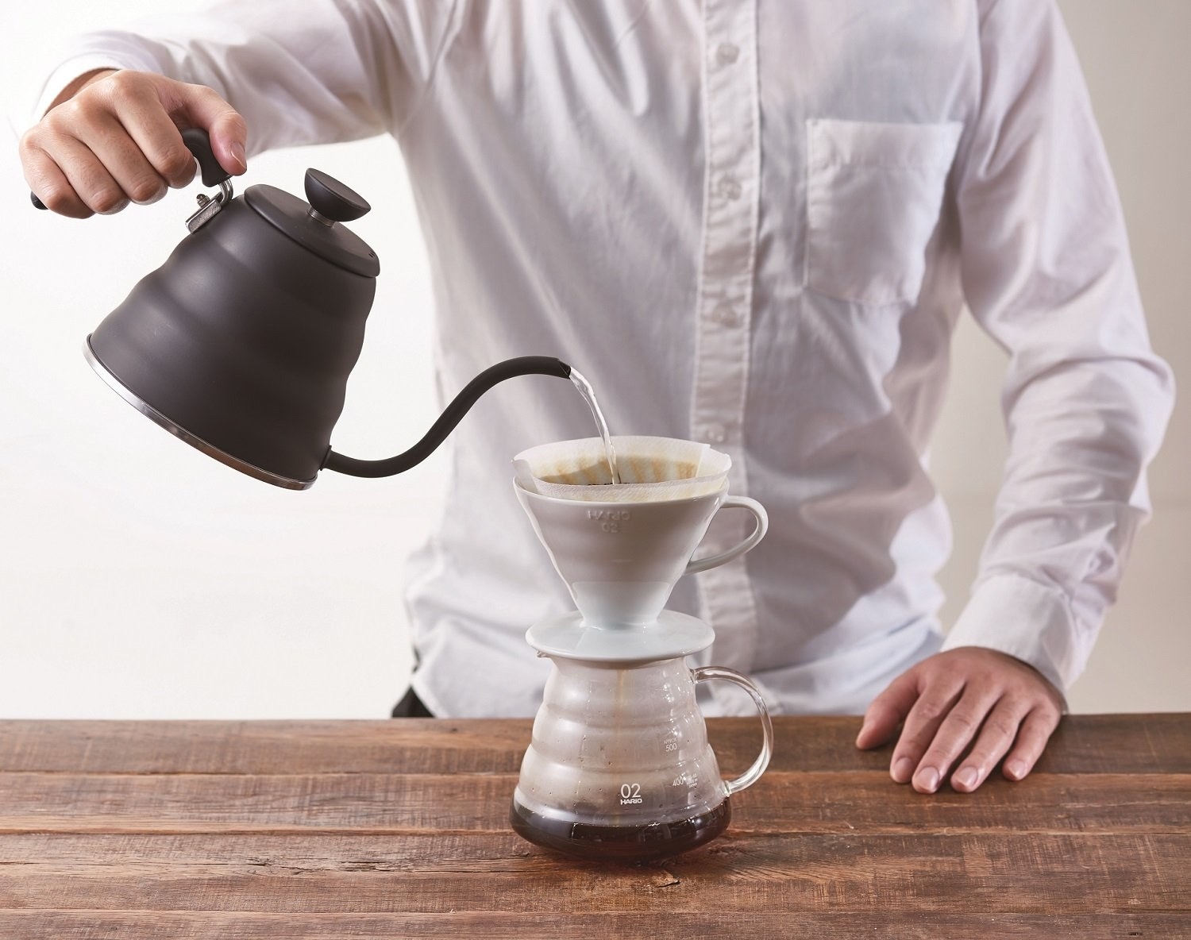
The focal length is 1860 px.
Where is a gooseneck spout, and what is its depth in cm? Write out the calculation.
Pixel: (449, 416)
Endpoints: (325, 468), (552, 356)
Span in the image = √((552 − 325)² + (468 − 356)²) = 253 px
Real span ≈ 12.8 cm
Distance from the camera = focal length × real span / span in the image = 1860 × 12.8 / 253 = 94.1 cm
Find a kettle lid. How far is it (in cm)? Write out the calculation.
Pixel: (319, 221)
Endpoints: (250, 186), (379, 259)
Span in the image = √((379 − 250)² + (259 − 186)²) = 148 px
Real span ≈ 7.2 cm
Distance from the camera = focal length × real span / span in the image = 1860 × 7.2 / 148 = 90.5 cm
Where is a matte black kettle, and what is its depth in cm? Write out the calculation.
Pixel: (264, 330)
Endpoints: (142, 280), (567, 376)
Span in the image = √((567 − 142)² + (376 − 280)²) = 436 px
Real span ≈ 20.9 cm
Distance from the camera = focal length × real span / span in the image = 1860 × 20.9 / 436 = 89.2 cm
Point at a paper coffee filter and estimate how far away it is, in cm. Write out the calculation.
Pixel: (633, 468)
Endpoints: (516, 471), (730, 466)
Span in the image = √((730 − 516)² + (471 − 466)²) = 214 px
Real span ≈ 11.5 cm
Distance from the camera = focal length × real span / span in the image = 1860 × 11.5 / 214 = 100.0 cm
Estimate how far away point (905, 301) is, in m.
1.457
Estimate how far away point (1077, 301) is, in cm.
147.4
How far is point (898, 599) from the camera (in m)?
1.502
